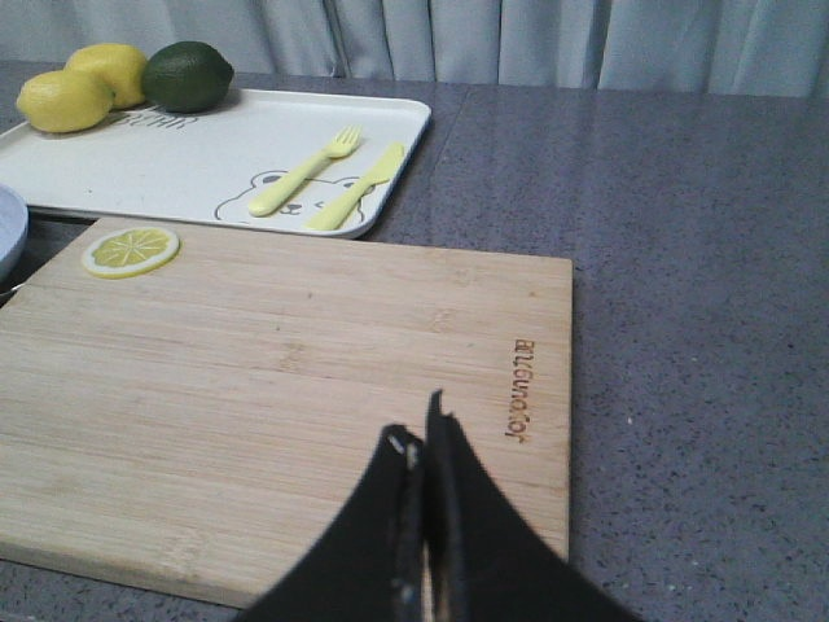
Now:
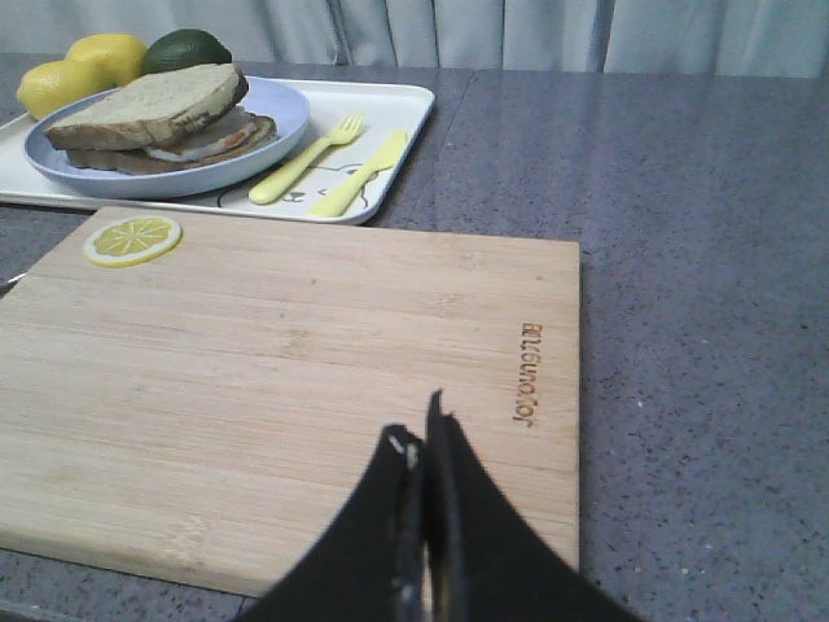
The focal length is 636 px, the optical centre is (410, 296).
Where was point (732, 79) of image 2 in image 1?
[724, 98]
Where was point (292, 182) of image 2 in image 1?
[289, 194]
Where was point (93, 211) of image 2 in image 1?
[93, 222]
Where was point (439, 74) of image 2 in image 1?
[436, 88]
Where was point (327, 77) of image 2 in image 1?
[325, 89]
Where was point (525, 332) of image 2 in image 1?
[517, 348]
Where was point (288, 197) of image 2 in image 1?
[285, 209]
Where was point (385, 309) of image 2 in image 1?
[380, 323]
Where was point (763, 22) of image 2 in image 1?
[755, 42]
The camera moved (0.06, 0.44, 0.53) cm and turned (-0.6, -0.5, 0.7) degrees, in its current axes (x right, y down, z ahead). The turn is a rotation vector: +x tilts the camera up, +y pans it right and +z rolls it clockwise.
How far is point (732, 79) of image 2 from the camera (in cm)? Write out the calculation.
In image 1: (724, 98)
Lens distortion: small
Corrected for the turn = (724, 98) rotated by (0.6, 0.5, -0.7) degrees = (729, 86)
Parallax in y = 86 - 79 = 7 px, too small to triangulate
Depth ≈ 65.7 cm
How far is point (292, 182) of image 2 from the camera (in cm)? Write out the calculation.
In image 1: (289, 194)
Lens distortion: small
Corrected for the turn = (289, 194) rotated by (0.6, 0.5, -0.7) degrees = (293, 189)
Parallax in y = 189 - 182 = 7 px, too small to triangulate
Depth ≈ 49.9 cm
